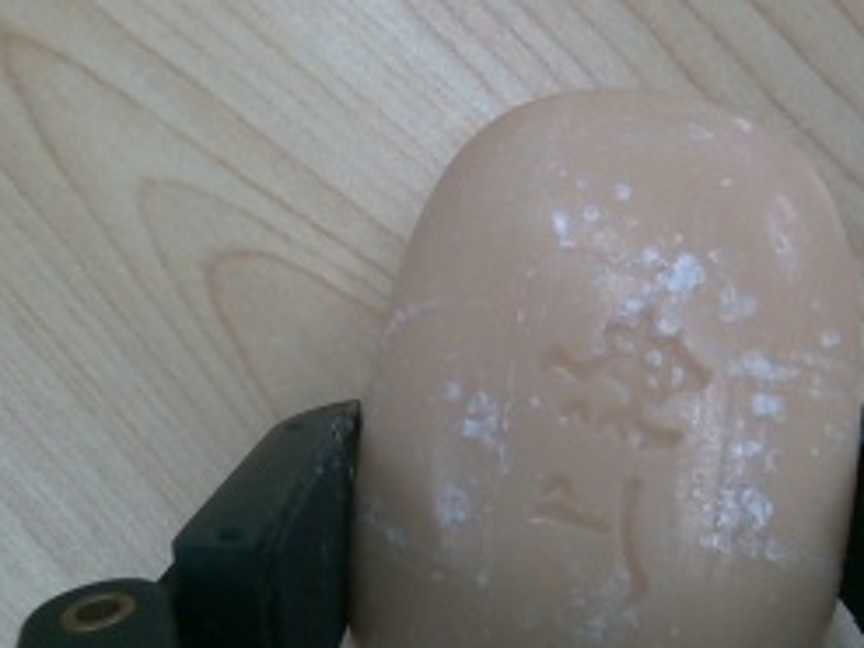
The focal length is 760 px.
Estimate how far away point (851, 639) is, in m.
0.104
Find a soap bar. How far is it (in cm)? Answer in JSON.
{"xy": [603, 481], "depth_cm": 6.9}
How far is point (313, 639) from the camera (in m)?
0.073
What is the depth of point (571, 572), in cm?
6.9
